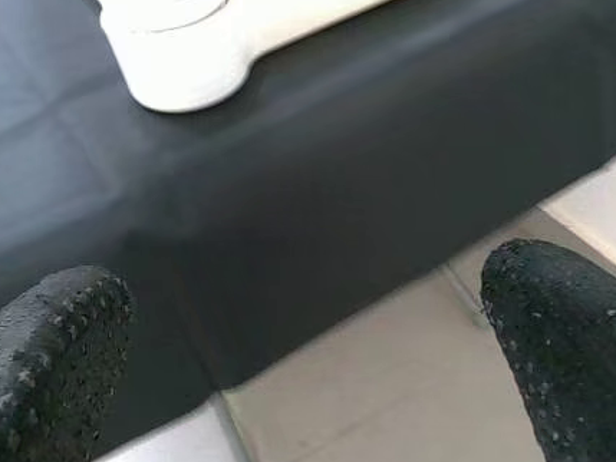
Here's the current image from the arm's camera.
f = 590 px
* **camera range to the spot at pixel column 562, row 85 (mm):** 268
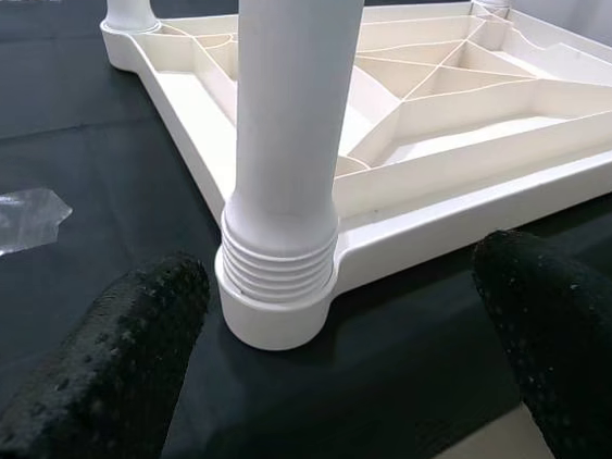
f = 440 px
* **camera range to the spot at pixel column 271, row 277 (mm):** 161
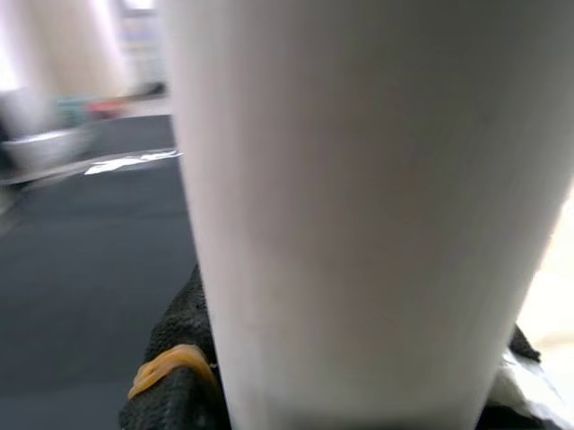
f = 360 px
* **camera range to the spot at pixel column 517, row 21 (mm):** 42
